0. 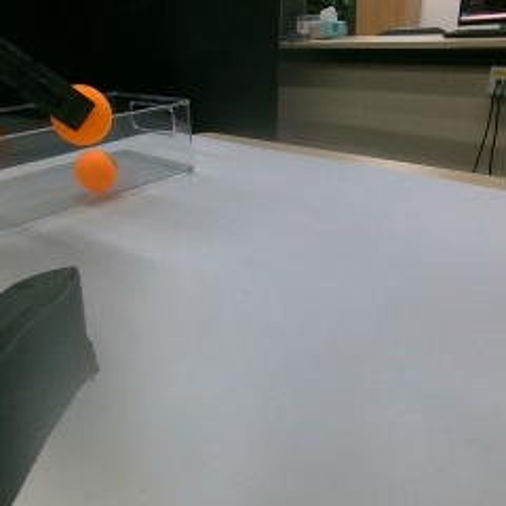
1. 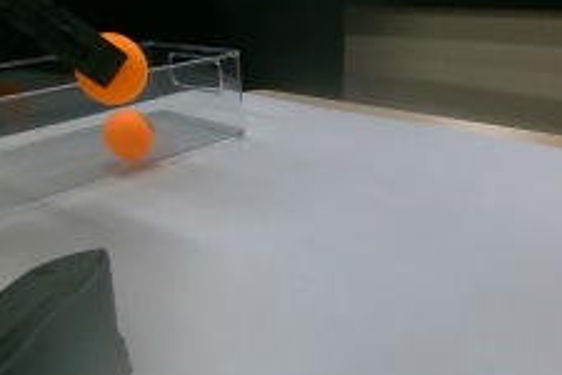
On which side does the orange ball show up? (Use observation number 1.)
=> left
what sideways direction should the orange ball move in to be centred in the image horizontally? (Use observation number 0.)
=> right
